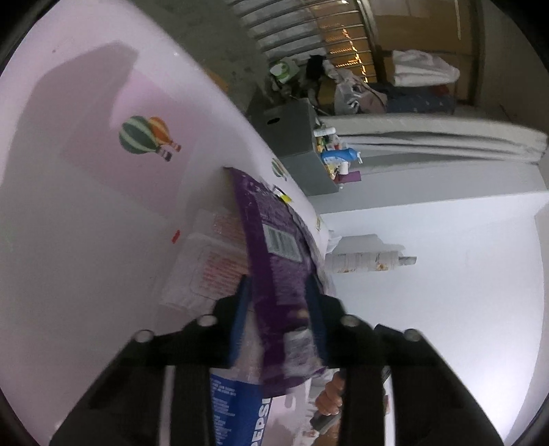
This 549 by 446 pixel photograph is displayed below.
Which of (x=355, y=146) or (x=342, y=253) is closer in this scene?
(x=355, y=146)

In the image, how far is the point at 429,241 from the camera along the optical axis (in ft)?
5.235

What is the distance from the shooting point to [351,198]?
1.507 metres

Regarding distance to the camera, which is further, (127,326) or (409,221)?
(409,221)

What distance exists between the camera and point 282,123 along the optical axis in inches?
42.45

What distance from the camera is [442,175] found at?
1.198 meters

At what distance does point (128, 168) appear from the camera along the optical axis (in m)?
0.118

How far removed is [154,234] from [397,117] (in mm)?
1430

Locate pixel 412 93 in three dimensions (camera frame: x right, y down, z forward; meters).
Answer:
(1.275, -1.215, 1.382)

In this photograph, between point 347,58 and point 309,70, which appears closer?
point 309,70

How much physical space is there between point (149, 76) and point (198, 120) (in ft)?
0.232

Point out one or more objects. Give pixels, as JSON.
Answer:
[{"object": "crinkly purple snack bag", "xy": [274, 260]}]

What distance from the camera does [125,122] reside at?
0.113 meters

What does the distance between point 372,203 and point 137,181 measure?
5.020 ft

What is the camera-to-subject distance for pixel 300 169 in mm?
1128

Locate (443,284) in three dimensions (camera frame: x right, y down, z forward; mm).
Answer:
(1549, 543, 1421)

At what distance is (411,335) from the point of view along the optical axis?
0.061 meters

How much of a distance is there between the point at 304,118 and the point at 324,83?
0.682 metres
